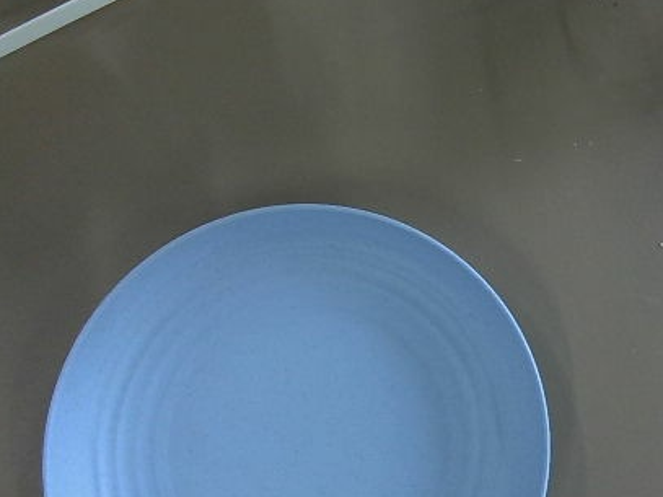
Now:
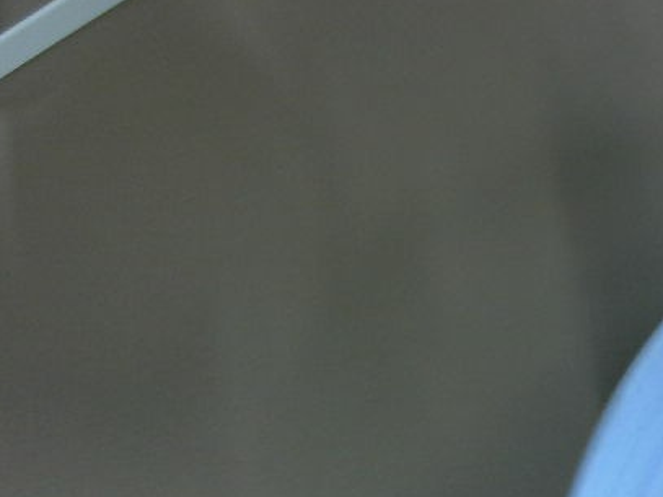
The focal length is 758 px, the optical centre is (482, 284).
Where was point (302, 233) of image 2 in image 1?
[135, 172]
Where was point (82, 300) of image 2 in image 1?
[1, 206]
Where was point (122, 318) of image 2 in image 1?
[25, 217]
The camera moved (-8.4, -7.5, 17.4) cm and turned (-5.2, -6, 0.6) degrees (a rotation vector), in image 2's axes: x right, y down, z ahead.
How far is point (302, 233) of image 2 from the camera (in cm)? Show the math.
Match in image 1: (135, 172)
Lens distortion: small
Without the rotation = (135, 172) rotated by (5.2, 6, -0.6) degrees = (221, 110)
Disparity in y = 110 - 233 = -123 px
Pixels from centre = 110 - 284 = -174 px
Depth = (focal length × move down - pixels from centre × move ahead) / disparity = (758 × (-7.5) - (-174) × 17.4) / (-123) = (-5685 - (-3027.6)) / (-123) = -2657.4 / (-123) = 21.6 cm
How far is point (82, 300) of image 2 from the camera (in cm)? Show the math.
Match in image 1: (1, 206)
Lens distortion: small
Without the rotation = (1, 206) rotated by (5.2, 6, -0.6) degrees = (99, 147)
Disparity in y = 147 - 300 = -153 px
Pixels from centre = 147 - 284 = -137 px
Depth = (focal length × move down - pixels from centre × move ahead) / disparity = (758 × (-7.5) - (-137) × 17.4) / (-153) = (-5685 - (-2383.8)) / (-153) = -3301.2 / (-153) = 21.6 cm
